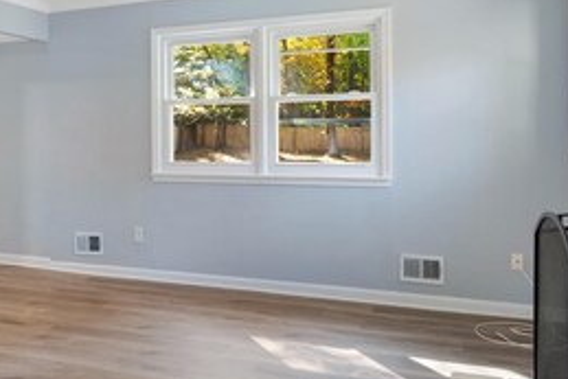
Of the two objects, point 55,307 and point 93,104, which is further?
point 93,104

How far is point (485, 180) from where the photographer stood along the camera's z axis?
3.91 metres

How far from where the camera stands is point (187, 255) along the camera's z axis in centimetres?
478

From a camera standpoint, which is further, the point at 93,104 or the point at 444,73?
the point at 93,104

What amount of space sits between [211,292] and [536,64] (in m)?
2.87

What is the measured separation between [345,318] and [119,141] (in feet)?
8.20

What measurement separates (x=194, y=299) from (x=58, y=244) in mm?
1729

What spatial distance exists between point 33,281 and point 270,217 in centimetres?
214

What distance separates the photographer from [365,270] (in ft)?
14.0

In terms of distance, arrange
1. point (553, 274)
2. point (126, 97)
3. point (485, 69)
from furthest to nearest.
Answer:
point (126, 97) → point (485, 69) → point (553, 274)

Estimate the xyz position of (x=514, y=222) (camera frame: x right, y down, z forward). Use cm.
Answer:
(152, 20, 388)

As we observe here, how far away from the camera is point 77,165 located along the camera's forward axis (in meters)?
5.10

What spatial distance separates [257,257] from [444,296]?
143 cm

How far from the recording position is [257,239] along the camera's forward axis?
4.54 meters

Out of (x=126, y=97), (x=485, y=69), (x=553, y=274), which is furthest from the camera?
(x=126, y=97)

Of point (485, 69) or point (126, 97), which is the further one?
point (126, 97)

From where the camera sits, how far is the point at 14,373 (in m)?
2.98

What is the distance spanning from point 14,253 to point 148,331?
255 centimetres

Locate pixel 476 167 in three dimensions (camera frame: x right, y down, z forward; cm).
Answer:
(130, -17, 392)

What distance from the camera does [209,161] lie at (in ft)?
15.5

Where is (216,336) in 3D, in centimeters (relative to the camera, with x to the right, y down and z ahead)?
(-43, 88, 354)

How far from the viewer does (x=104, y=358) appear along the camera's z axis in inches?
126

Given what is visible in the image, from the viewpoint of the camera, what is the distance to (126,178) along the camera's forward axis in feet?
16.2
